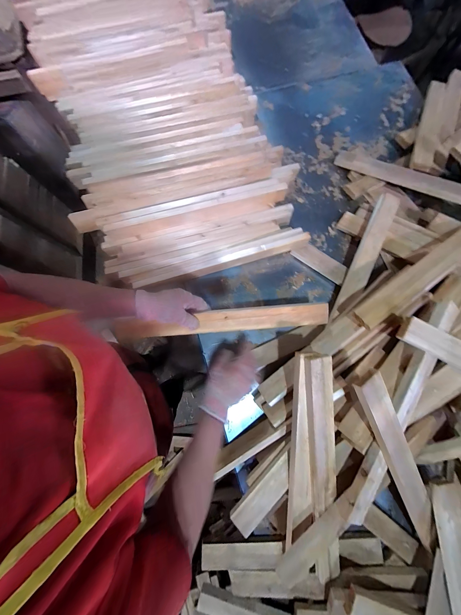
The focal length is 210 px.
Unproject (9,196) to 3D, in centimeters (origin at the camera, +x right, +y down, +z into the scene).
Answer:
(-90.0, -45.1, 87.3)

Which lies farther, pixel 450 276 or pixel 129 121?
pixel 129 121

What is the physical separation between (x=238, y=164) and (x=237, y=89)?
284 millimetres

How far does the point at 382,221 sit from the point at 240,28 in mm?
1017

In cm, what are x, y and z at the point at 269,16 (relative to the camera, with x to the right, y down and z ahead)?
(15.6, -117.1, 86.3)

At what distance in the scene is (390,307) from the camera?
0.47 metres

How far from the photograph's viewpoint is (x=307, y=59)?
2.685 ft

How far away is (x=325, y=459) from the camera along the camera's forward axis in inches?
17.33

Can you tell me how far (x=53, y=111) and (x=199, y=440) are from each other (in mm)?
1746

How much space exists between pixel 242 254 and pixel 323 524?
2.053 feet

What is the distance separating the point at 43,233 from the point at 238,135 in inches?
40.77

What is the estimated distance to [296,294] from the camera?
623mm

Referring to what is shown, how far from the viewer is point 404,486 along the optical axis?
1.422 ft

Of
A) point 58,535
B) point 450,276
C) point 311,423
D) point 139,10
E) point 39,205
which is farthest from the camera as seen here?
point 39,205

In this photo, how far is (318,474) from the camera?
0.44 meters

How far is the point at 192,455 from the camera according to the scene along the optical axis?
37.8 cm

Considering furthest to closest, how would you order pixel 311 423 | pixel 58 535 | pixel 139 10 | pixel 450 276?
pixel 139 10 → pixel 450 276 → pixel 311 423 → pixel 58 535

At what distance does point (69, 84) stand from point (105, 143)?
0.859ft

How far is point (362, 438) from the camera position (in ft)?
1.44

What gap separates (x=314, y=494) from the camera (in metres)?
0.44

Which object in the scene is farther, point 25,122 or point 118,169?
point 25,122

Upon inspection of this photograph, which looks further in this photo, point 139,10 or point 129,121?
point 139,10

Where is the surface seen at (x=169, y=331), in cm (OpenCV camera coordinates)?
(-14.3, 5.6, 49.9)
